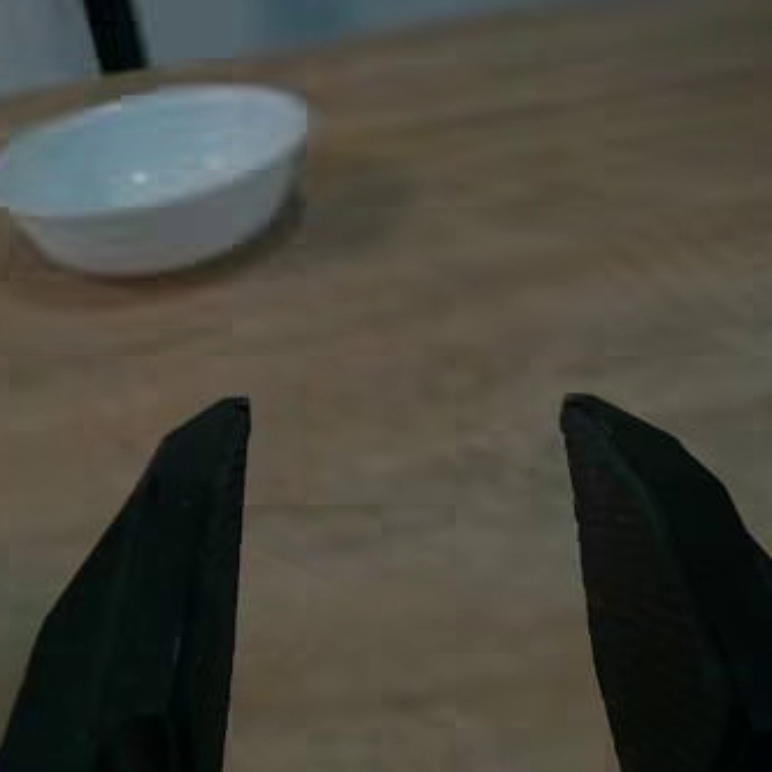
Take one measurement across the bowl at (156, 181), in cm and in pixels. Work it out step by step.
Real span ≈ 12.6 cm
Edges: (9, 213), (300, 151)
Span in pixels = √((300 − 9)² + (213 − 151)²) = 298 px
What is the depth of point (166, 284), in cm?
39.2
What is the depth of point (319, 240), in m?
0.41
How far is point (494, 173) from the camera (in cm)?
45.2
